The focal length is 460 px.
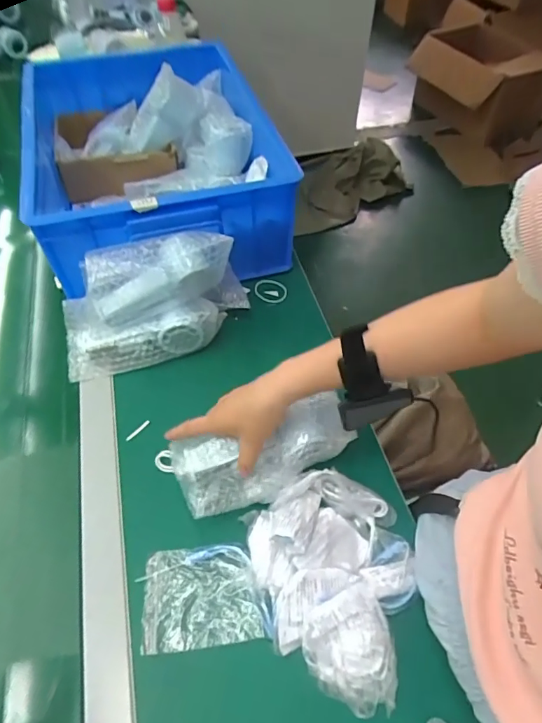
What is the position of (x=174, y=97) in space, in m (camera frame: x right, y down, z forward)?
(-0.155, -0.421, 0.741)

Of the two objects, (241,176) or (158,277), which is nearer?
(158,277)

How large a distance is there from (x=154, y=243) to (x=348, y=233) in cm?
155.9

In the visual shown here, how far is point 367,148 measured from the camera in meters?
2.03

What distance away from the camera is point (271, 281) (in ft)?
2.30

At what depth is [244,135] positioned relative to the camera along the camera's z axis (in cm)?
68.6

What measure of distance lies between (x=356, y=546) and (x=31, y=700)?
321 millimetres

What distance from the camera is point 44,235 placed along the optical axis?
21.72 inches

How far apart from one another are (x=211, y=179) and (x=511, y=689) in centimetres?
71.2

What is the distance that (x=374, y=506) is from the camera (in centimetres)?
48.8

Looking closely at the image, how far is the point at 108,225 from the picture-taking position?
552 millimetres

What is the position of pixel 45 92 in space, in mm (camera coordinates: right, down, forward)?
(-367, -437, 754)

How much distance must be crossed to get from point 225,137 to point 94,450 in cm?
48.9

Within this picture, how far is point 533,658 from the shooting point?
0.26 meters

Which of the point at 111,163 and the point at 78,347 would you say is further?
the point at 111,163

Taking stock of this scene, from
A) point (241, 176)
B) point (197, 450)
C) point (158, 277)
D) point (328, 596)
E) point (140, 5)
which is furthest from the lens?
point (140, 5)

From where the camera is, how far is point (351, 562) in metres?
0.46

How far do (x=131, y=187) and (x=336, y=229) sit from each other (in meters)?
1.36

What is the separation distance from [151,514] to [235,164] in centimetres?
51.4

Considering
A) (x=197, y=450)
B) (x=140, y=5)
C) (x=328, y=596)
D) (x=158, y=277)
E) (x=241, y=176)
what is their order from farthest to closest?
1. (x=140, y=5)
2. (x=241, y=176)
3. (x=158, y=277)
4. (x=197, y=450)
5. (x=328, y=596)

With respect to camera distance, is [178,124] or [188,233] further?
[178,124]

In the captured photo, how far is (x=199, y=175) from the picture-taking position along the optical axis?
74.1 cm

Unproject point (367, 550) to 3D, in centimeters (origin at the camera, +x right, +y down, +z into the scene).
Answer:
(9.6, 18.9, 46.3)
